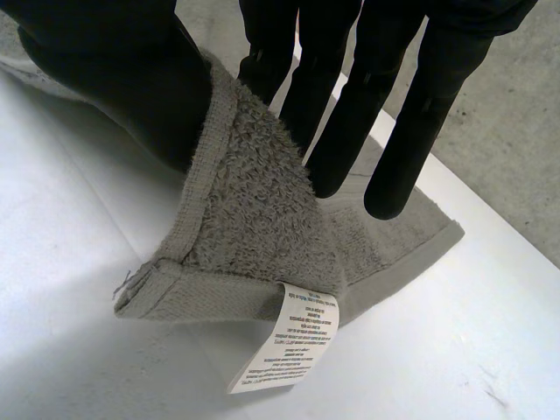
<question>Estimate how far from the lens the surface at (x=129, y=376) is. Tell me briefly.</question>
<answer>13.1 centimeters.</answer>
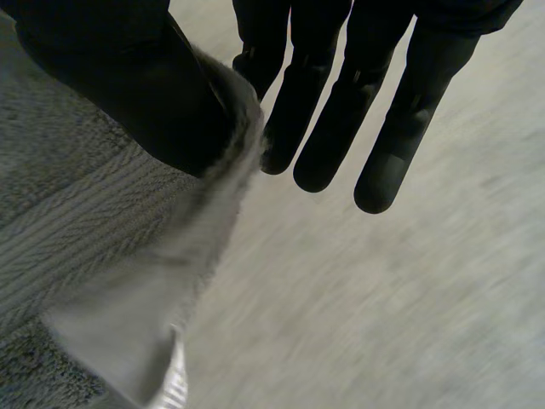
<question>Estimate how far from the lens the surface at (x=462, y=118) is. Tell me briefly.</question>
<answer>57.7 centimeters.</answer>
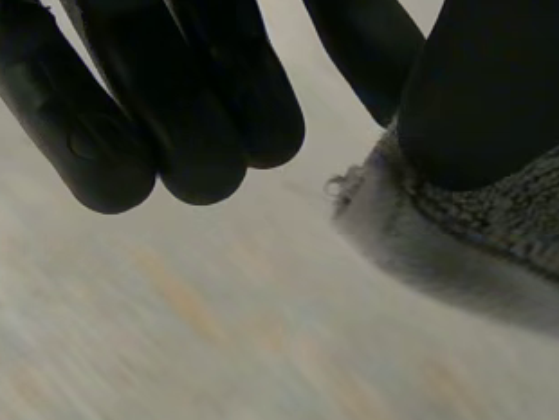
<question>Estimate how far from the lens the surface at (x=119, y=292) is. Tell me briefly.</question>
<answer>50.8 centimeters.</answer>
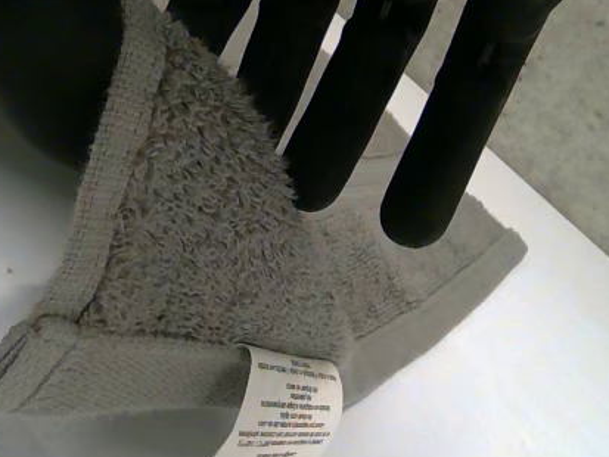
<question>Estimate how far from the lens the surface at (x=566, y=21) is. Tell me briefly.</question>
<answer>53.9 centimeters.</answer>
